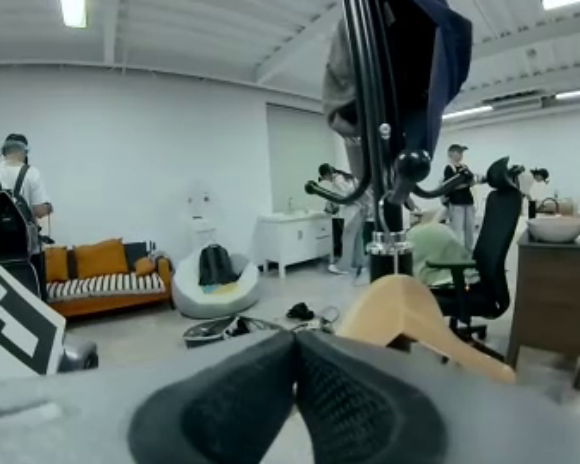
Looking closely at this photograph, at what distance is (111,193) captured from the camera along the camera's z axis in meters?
2.526

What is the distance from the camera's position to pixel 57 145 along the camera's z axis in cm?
214.5

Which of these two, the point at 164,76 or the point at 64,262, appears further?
the point at 164,76

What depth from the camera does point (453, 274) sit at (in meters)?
1.155

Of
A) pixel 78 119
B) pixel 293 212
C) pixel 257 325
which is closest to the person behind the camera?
pixel 257 325

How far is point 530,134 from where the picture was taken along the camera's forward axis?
139.14 inches

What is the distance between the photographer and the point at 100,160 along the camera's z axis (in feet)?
7.960

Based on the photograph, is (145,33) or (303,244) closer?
(145,33)

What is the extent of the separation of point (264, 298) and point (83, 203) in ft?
7.273

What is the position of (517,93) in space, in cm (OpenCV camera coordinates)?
(423.4, -245.8, 346.3)

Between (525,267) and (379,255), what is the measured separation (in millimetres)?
1304

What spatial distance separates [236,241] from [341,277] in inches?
57.47

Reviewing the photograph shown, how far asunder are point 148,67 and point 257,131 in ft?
5.399

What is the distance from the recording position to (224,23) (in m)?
2.186

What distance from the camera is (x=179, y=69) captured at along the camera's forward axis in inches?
106.39

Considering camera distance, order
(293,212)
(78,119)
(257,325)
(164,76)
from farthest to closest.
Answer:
(293,212) > (164,76) > (78,119) > (257,325)

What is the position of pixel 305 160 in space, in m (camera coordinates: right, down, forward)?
(0.250, -1.155, 4.099)

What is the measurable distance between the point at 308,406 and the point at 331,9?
9.986 feet

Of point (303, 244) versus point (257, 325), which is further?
point (303, 244)

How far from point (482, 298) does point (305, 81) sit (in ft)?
12.285

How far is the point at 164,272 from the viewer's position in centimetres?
241.9

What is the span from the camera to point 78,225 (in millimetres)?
2357

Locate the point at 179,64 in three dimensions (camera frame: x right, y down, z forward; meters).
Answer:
(-1.382, -2.041, 2.688)
